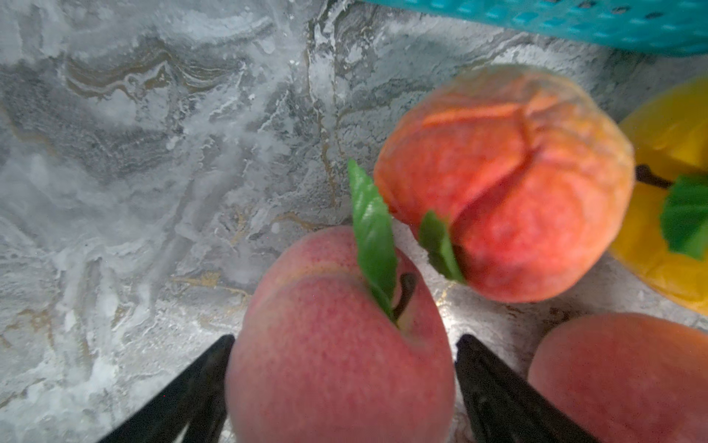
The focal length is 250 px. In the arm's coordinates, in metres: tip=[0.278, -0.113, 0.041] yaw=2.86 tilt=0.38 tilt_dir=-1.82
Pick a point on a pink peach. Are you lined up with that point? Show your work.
Pink peach: at (329, 383)
Going straight down, the gripper lands at: (348, 349)
Offset right in the picture: about -0.004 m
Offset up in the picture: about 0.012 m (measured in the arm's xy plane; from this camera angle, the point appears below the landing spot)
Picture right, in the arm's axes = (cos(yaw), sin(yaw)) = (cos(2.86), sin(2.86)) = (-0.961, 0.278)
Picture up, in the arm's axes = (-sin(yaw), cos(yaw)) = (-0.278, -0.961)
Move = offset right * picture right + offset up * picture up = -0.004 * (-0.961, 0.278) + 0.012 * (-0.278, -0.961) = (0.001, -0.013) m
Target = tip + move = (0.278, -0.113) + (0.001, -0.013) = (0.279, -0.126) m
Distance to move = sqrt(0.001^2 + (-0.013)^2) = 0.013 m
Lined up (within 0.02 m)? 0.013 < 0.02, so yes
